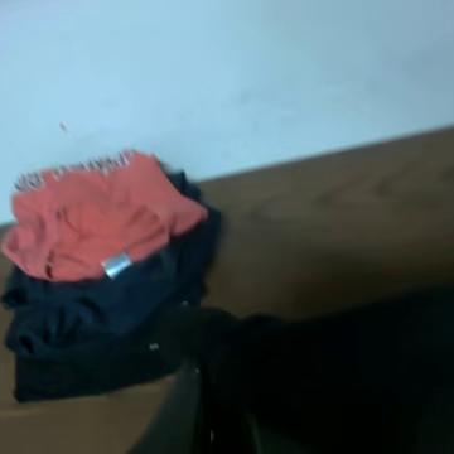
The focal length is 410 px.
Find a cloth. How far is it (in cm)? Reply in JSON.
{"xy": [101, 208], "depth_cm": 53.8}
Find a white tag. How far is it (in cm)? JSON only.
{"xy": [115, 264], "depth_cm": 50.5}
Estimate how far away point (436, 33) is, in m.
0.563
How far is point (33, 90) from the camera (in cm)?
56.5
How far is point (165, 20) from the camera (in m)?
0.512
